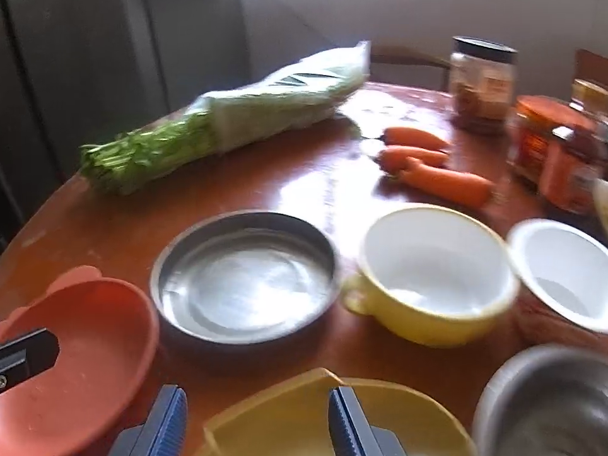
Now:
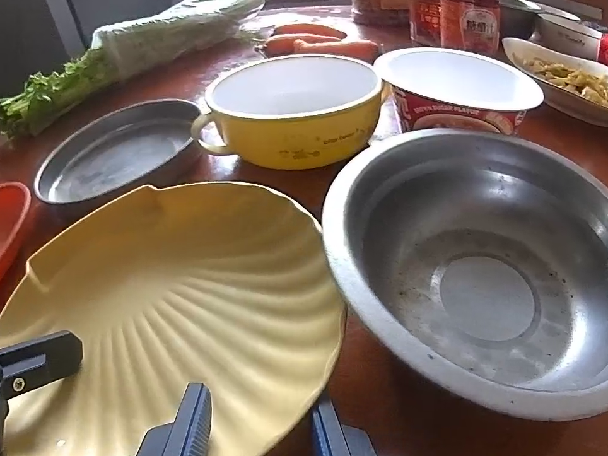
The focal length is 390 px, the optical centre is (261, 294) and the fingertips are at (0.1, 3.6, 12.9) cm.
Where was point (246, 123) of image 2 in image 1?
[400, 306]
